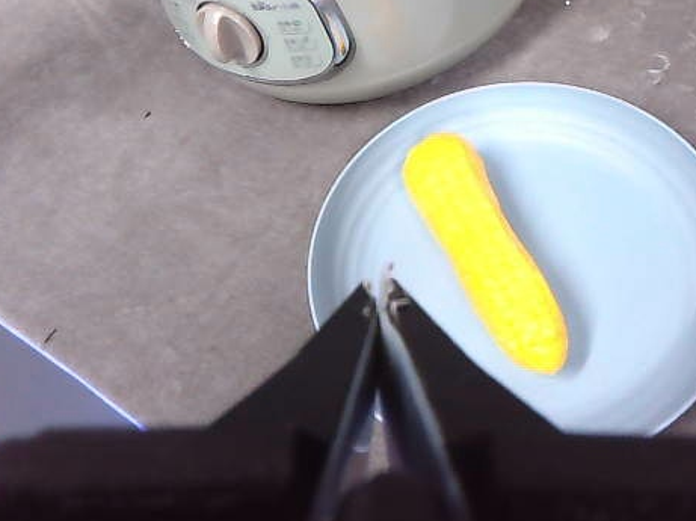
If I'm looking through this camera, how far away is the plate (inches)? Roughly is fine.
Around 13 inches

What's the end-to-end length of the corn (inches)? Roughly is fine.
Around 5 inches

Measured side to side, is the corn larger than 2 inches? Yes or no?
No

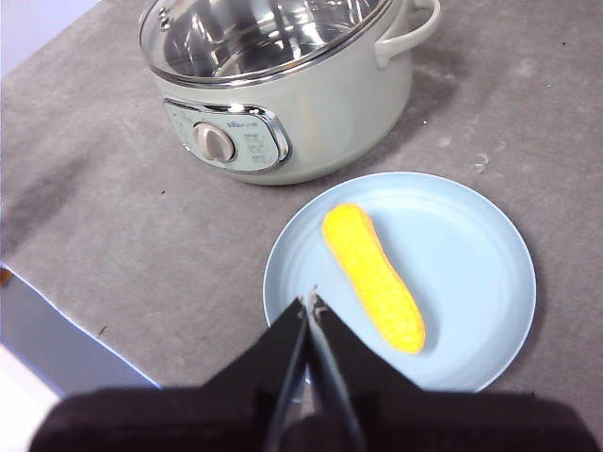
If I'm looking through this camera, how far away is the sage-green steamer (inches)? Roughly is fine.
Around 13 inches

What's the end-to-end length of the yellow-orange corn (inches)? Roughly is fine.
Around 5 inches

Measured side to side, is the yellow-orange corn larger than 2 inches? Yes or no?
No

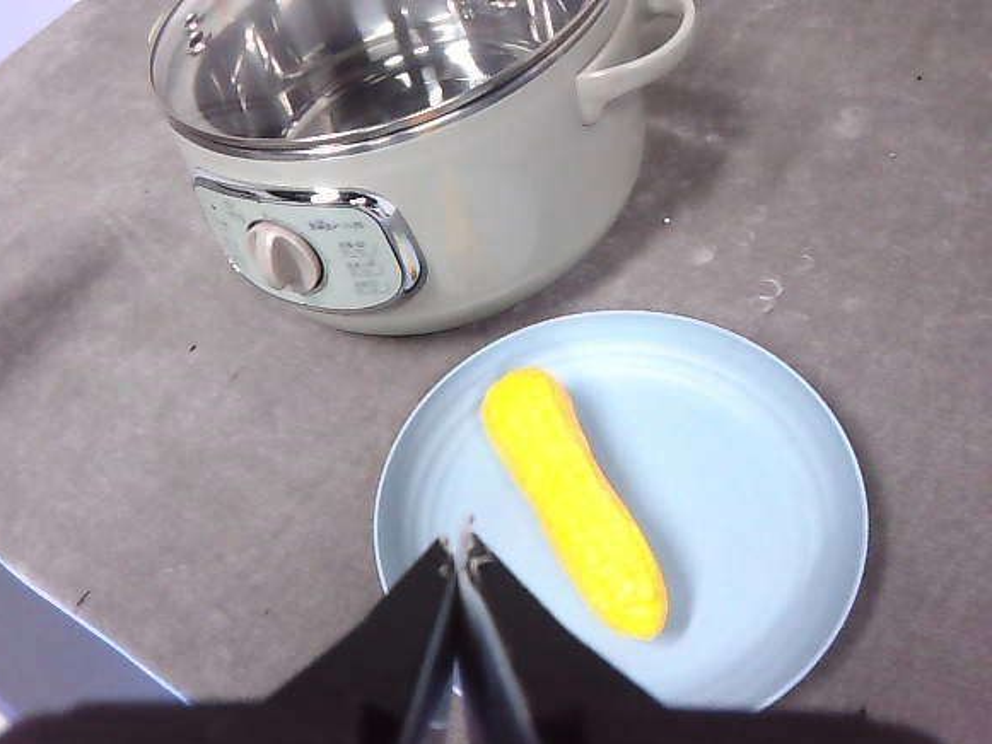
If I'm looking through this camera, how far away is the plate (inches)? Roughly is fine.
Around 13 inches

